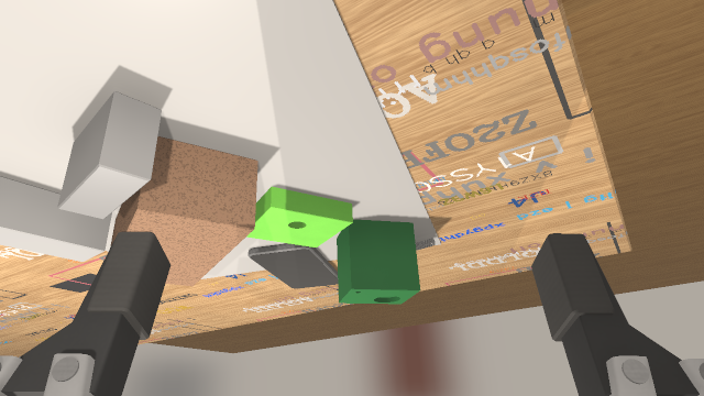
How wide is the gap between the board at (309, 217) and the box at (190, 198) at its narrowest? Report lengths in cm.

2.4

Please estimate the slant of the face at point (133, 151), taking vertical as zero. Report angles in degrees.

0

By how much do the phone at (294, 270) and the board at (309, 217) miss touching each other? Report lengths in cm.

3.0

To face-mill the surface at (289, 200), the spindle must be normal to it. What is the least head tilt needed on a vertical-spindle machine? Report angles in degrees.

90

